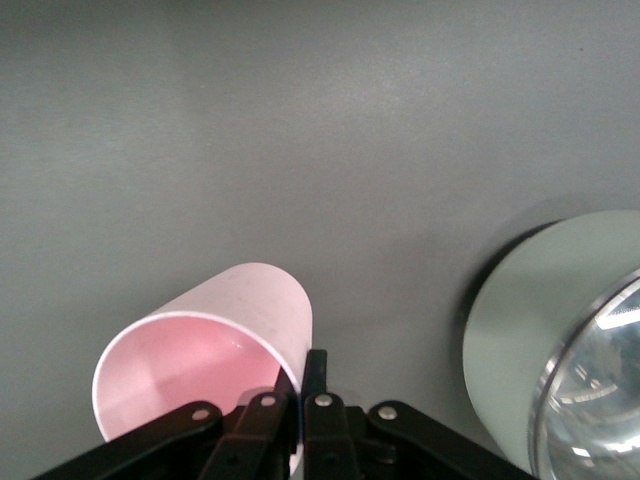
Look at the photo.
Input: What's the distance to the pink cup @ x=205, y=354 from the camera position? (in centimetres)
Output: 23.9
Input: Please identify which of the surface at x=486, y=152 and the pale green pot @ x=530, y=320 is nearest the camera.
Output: pale green pot @ x=530, y=320
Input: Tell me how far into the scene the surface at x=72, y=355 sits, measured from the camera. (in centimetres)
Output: 35.7
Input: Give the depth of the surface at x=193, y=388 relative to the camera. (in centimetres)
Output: 21.9
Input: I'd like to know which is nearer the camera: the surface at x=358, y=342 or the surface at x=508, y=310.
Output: surface at x=508, y=310
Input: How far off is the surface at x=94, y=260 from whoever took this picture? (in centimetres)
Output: 34.2
